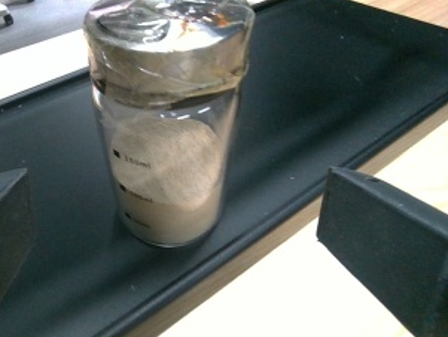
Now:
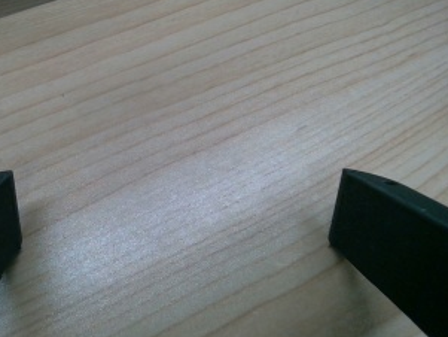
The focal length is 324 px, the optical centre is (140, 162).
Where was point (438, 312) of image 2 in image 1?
on the gripper
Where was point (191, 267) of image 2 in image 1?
out of view
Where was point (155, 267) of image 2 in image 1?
out of view
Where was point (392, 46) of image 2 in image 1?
out of view
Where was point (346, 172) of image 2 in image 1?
on the gripper
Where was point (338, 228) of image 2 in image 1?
on the gripper
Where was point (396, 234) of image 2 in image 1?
on the gripper
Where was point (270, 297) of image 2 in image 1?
out of view
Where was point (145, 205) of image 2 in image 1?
out of view
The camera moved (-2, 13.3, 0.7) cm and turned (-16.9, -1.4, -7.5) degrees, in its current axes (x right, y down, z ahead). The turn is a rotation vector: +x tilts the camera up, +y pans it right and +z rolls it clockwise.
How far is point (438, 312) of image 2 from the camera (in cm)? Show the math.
In image 1: it moves with the camera, so can't triangulate
Depth ≈ 5.9 cm
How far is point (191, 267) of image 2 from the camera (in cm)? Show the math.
In image 1: out of view, so can't triangulate
Depth ≈ 9.5 cm
